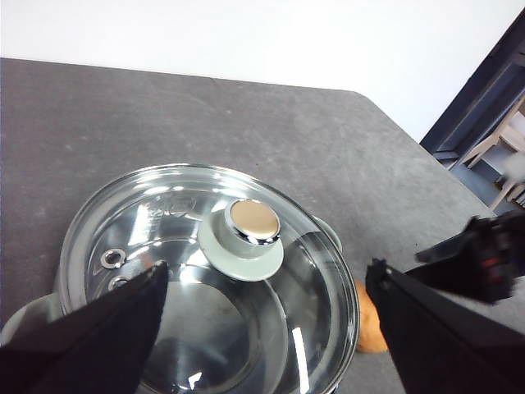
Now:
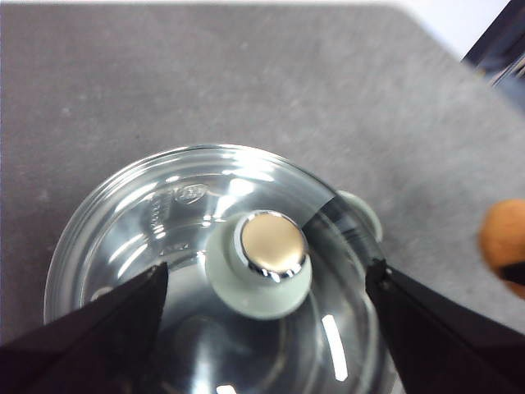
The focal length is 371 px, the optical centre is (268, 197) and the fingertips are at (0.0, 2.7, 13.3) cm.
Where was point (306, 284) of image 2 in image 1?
[279, 258]
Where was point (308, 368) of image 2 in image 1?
[277, 368]
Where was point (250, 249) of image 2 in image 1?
[238, 222]
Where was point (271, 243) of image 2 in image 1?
[254, 219]
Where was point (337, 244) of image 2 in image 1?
[300, 252]
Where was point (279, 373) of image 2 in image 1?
[250, 373]
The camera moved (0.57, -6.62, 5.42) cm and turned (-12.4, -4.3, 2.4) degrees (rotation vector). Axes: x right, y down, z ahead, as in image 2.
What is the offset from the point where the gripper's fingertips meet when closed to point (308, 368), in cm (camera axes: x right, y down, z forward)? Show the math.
Match in image 1: (277, 368)
Lens distortion: small
Corrected for the turn = (277, 368) rotated by (12.4, 4.3, -2.4) degrees = (309, 278)
Shift in y = 278 − 368 = -90 px
Pixels from centre = 278 − 197 = 81 px
Depth = (focal length × move down − pixels from centre × move ahead) ÷ shift = (371 × (-6.62) − 81 × 5.42) ÷ (-90) = (-2456.02 − 439.02) ÷ (-90) = -2895.04 ÷ (-90) = 32.2 cm
Right of the camera = (x − centre x) × depth ÷ focal length = (308 − 268) × 32.2 ÷ 371 = 3.5 cm
Down from the camera = (y − centre y) × depth ÷ focal length = (368 − 197) × 32.2 ÷ 371 = 14.8 cm
From the fingertips = (right, down, depth) − fingertips = (3.5, 14.8, 32.2) − (0.0, 2.7, 13.3) = (3.5, 12.1, 18.9) cm
Between the fingers? no
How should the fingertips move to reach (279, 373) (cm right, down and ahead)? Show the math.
Match in image 1: (250, 373)
Lens distortion: small
Corrected for the turn = (250, 373) rotated by (12.4, 4.3, -2.4) degrees = (283, 282)
Shift in y = 282 − 373 = -91 px
Pixels from centre = 282 − 197 = 85 px
Depth = (focal length × move down − pixels from centre × move ahead) ÷ shift = (371 × (-6.62) − 85 × 5.42) ÷ (-91) = (-2456.02 − 460.7) ÷ (-91) = -2916.72 ÷ (-91) = 32.1 cm
Right of the camera = (x − centre x) × depth ÷ focal length = (279 − 268) × 32.1 ÷ 371 = 1.0 cm
Down from the camera = (y − centre y) × depth ÷ focal length = (373 − 197) × 32.1 ÷ 371 = 15.2 cm
From the fingertips = (right, down, depth) − fingertips = (1.0, 15.2, 32.1) − (0.0, 2.7, 13.3) = (1.0, 12.5, 18.8) cm
Between the fingers? no
